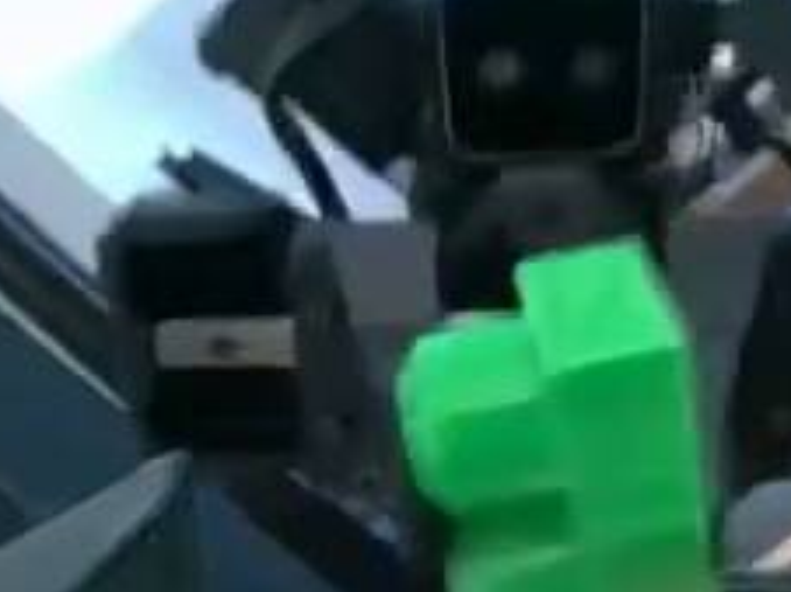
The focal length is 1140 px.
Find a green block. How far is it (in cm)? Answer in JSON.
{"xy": [547, 397], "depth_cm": 14.8}
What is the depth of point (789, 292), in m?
0.22
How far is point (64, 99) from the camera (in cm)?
419.9
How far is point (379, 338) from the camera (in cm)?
20.5
